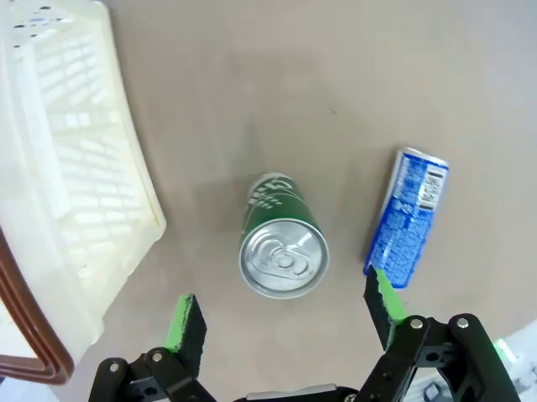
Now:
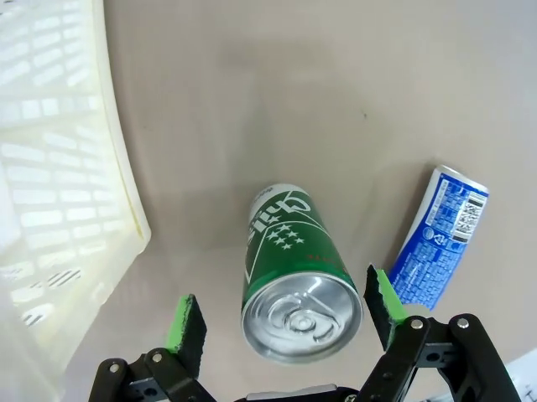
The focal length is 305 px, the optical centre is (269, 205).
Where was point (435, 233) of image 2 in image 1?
[402, 203]
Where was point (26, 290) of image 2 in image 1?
[75, 252]
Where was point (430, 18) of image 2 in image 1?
[386, 24]
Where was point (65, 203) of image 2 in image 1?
[99, 193]
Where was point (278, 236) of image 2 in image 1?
[264, 202]
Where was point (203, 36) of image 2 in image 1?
[198, 58]
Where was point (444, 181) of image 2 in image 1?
[405, 159]
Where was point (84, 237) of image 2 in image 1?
[114, 221]
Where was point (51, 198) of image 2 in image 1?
[89, 188]
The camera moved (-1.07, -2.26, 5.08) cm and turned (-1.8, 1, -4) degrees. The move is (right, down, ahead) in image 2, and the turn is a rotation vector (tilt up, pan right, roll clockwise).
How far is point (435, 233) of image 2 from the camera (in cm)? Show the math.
Match in image 1: (402, 203)
Lens distortion: too large to triangulate
Estimated depth ≈ 20.9 cm
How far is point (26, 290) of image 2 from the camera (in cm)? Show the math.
Match in image 1: (75, 252)
Lens distortion: too large to triangulate
Estimated depth ≈ 9.9 cm
